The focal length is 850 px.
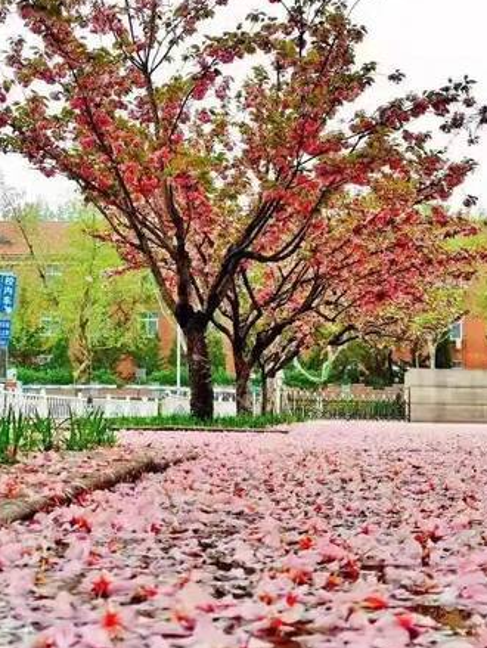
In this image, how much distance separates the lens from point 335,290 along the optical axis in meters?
20.0

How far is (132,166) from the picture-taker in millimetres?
12442

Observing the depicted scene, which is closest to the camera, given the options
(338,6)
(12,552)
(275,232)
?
(12,552)

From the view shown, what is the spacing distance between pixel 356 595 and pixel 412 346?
35.4 meters

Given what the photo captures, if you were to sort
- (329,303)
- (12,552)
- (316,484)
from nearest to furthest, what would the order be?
(12,552), (316,484), (329,303)

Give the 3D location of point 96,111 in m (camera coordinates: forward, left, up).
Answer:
(12.00, 2.02, 2.92)

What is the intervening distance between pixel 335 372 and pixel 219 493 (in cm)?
3921

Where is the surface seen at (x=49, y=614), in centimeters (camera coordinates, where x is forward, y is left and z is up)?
(217, 50, -74)

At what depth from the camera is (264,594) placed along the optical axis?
2.38m

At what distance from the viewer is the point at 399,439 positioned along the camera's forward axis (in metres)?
13.5

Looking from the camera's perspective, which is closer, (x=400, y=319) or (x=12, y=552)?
(x=12, y=552)

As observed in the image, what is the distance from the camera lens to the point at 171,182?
1314 centimetres

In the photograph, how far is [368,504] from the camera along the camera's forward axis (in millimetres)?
4767

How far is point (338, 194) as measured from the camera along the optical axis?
600 inches

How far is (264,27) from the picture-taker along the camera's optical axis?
11.9 m

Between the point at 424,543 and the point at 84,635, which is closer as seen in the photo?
the point at 84,635

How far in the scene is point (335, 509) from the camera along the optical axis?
4.49m

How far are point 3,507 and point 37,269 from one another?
39609 millimetres

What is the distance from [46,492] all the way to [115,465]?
1482mm

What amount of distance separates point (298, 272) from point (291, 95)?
616cm

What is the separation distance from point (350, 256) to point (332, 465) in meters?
10.0

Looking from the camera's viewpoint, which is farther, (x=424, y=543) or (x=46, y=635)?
(x=424, y=543)

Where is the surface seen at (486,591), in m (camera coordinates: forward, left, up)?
(2.52, -0.74, -0.81)
